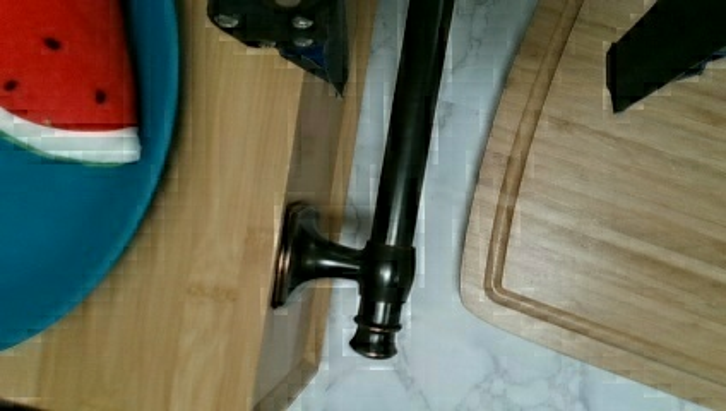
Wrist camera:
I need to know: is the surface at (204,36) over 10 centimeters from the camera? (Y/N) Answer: Y
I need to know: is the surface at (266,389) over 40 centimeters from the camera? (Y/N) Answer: N
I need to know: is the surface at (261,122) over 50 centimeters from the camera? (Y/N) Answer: N
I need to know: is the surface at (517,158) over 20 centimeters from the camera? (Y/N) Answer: Y
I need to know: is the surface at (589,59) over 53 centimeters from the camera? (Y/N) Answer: N
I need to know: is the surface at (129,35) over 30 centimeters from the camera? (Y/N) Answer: N
